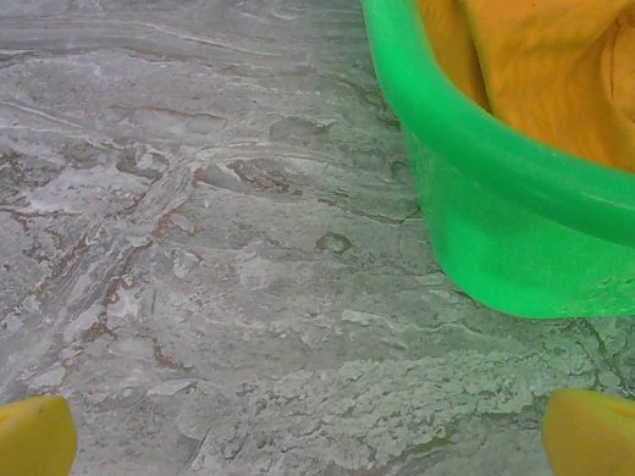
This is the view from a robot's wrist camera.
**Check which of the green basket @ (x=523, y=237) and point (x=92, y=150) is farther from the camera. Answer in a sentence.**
In terms of distance to the camera, between the green basket @ (x=523, y=237) and point (x=92, y=150) the larger belongs to point (x=92, y=150).

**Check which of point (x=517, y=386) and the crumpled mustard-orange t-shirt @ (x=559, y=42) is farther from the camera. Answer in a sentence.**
In terms of distance to the camera, between point (x=517, y=386) and the crumpled mustard-orange t-shirt @ (x=559, y=42) the larger belongs to the crumpled mustard-orange t-shirt @ (x=559, y=42).

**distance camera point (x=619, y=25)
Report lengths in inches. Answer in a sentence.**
The camera is separated from point (x=619, y=25) by 8.3 in.

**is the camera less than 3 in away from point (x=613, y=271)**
Nope

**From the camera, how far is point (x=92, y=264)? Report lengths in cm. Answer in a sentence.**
Point (x=92, y=264) has a depth from the camera of 19.3 cm.

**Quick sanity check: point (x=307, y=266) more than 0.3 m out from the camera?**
Nope

